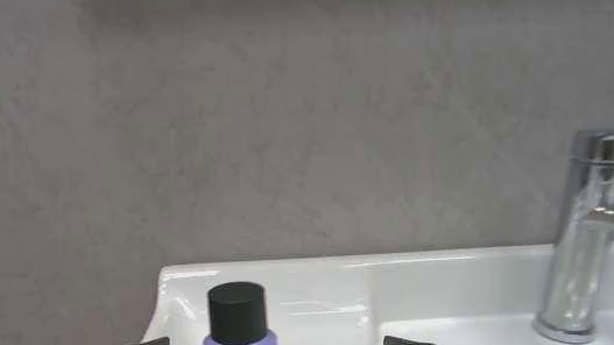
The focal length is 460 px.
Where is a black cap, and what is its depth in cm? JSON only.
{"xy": [234, 303], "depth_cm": 25.4}
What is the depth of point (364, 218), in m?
0.484
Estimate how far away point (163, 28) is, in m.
0.434
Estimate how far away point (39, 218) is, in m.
0.485
